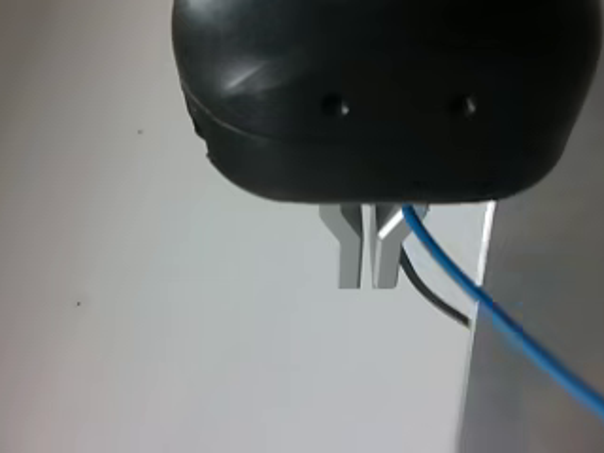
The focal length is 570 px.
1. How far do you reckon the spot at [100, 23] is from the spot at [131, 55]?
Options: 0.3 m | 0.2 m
0.2 m
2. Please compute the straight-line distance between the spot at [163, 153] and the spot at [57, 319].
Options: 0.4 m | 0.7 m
0.4 m
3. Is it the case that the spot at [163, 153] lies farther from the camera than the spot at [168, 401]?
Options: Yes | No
Yes
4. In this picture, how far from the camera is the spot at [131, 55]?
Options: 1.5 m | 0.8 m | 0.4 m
1.5 m
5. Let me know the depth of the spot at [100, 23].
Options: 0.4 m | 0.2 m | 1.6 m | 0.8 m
1.6 m
